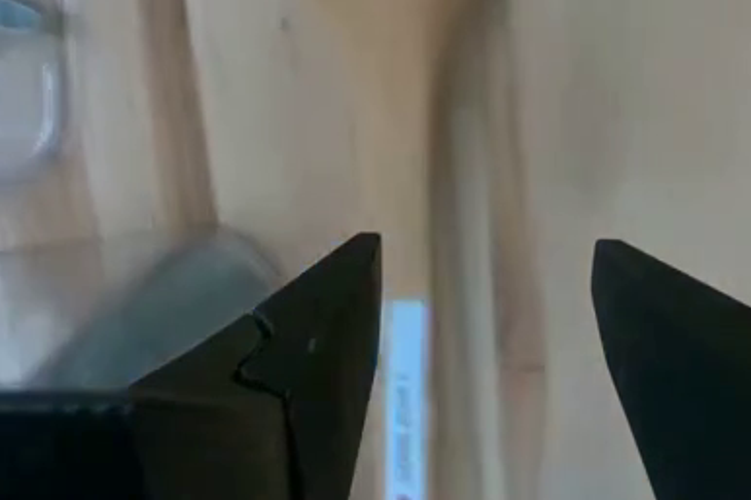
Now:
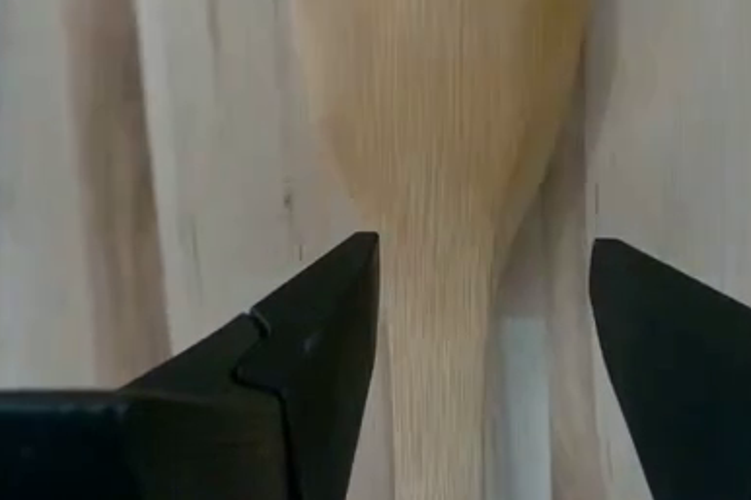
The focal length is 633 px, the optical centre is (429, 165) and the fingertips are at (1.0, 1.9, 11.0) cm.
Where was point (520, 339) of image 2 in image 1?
[462, 125]
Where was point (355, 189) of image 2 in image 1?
[334, 21]
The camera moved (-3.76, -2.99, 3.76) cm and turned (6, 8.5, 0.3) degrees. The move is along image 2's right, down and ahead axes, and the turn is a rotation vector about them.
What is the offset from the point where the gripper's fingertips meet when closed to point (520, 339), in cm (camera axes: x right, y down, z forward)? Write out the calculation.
Match in image 1: (462, 125)
Lens distortion: small
Without the rotation = (462, 125) rotated by (-6, -8.5, -0.3) degrees = (368, 192)
Parallax in x = 368 - 520 = -152 px
Pixels from centre = 368 - 429 = -61 px
Depth = (focal length · move right - pixels from centre · move ahead) / parallax = (633 · (-3.76) - (-61) · 3.76) / (-152) = (-2380.08 - (-229.36)) / (-152) = -2150.72 / (-152) = 14.1 cm
Right of the camera = (x - centre x) · depth / focal length = (520 - 429) · 14.1 / 633 = 2.0 cm
Down from the camera = (y - centre y) · depth / focal length = (339 - 165) · 14.1 / 633 = 3.9 cm
From the fingertips = (right, down, depth) - fingertips = (2.0, 3.9, 14.1) - (1.0, 1.9, 11.0) = (1.0, 2.0, 3.1) cm
If I closed now, would that point be between the fingertips? no
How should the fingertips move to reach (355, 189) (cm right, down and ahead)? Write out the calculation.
Match in image 1: (334, 21)
Lens distortion: small
Without the rotation = (334, 21) rotated by (-6, -8.5, -0.3) degrees = (237, 87)
Parallax in x = 237 - 355 = -118 px
Pixels from centre = 237 - 429 = -192 px
Depth = (focal length · move right - pixels from centre · move ahead) / parallax = (633 · (-3.76) - (-192) · 3.76) / (-118) = (-2380.08 - (-721.92)) / (-118) = -1658.16 / (-118) = 14.1 cm
Right of the camera = (x - centre x) · depth / focal length = (355 - 429) · 14.1 / 633 = -1.6 cm
Down from the camera = (y - centre y) · depth / focal length = (189 - 165) · 14.1 / 633 = 0.5 cm
From the fingertips = (right, down, depth) - fingertips = (-1.6, 0.5, 14.1) - (1.0, 1.9, 11.0) = (-2.6, -1.4, 3.1) cm
If I closed now, would that point be between the fingertips? no
